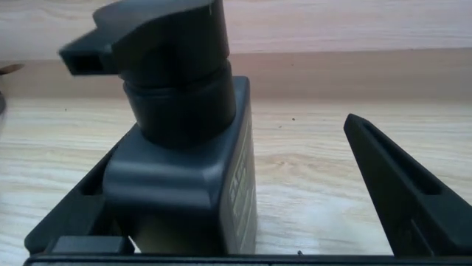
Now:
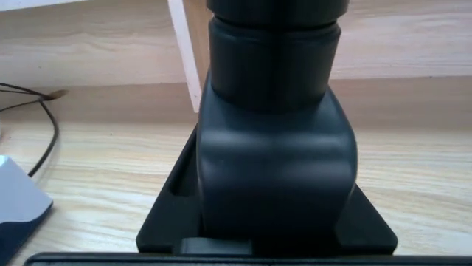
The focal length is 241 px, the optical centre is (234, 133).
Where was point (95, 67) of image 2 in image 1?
[52, 38]
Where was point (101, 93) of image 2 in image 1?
[62, 68]
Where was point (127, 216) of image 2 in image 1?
hidden
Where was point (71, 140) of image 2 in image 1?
[19, 117]
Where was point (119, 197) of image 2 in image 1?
[64, 176]
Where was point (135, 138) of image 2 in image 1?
[92, 114]
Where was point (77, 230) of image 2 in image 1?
[11, 214]
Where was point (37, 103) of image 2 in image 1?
out of view
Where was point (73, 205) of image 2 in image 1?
[10, 186]
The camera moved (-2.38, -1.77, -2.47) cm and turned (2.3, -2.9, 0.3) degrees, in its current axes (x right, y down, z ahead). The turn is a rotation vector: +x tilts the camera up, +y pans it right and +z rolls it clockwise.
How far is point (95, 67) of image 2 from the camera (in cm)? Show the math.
Same point in image 1: (52, 38)
Lens distortion: small
Corrected for the turn = (52, 38) rotated by (-2.3, 2.9, -0.3) degrees = (72, 53)
Disparity in x = 72 - 95 = -23 px
Pixels from centre = 72 - 234 = -162 px
Depth = (focal length · move right - pixels from centre · move ahead) / disparity = (241 · (-2.38) - (-162) · (-2.47)) / (-23) = (-573.58 - 400.14) / (-23) = -973.72 / (-23) = 42.3 cm
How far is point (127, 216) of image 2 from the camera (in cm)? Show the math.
Same point in image 1: hidden, so can't triangulate
Depth by eye ≈ 22.9 cm
